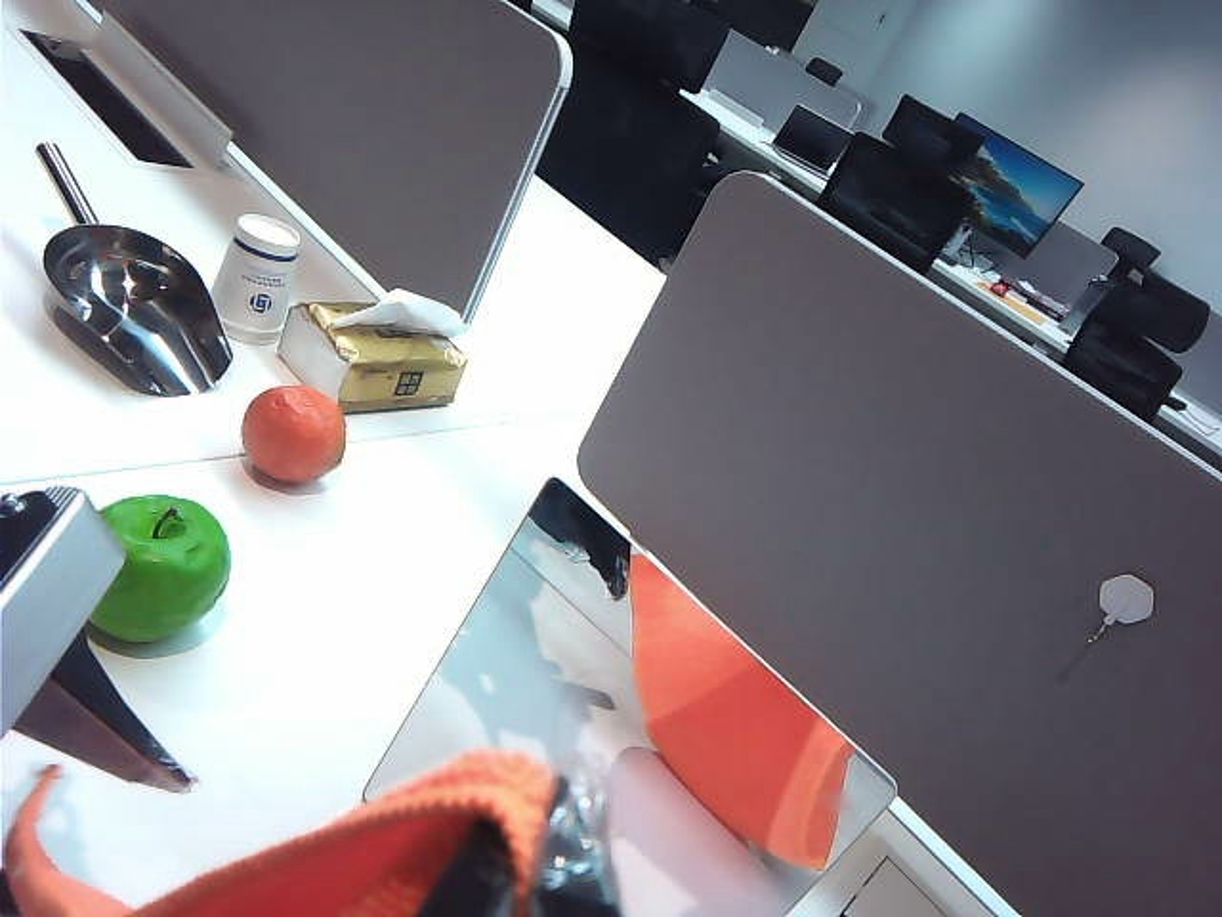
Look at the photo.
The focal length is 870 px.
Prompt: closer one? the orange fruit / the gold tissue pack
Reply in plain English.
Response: Comparing the orange fruit with the gold tissue pack, the nearer to the camera is the orange fruit.

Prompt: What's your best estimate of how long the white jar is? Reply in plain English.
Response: The true length of the white jar, not its pixel size, is 11.3 centimetres.

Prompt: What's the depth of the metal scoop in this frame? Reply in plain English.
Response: The metal scoop is at a depth of 71.0 centimetres.

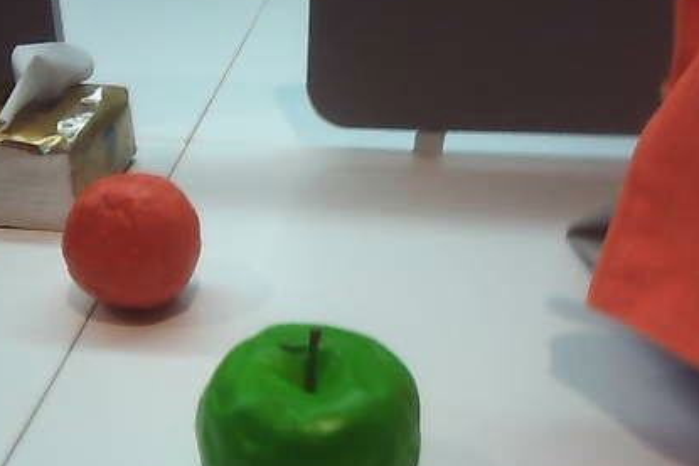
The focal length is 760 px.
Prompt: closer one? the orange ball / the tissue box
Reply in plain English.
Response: Comparing the orange ball with the tissue box, the nearer to the camera is the orange ball.

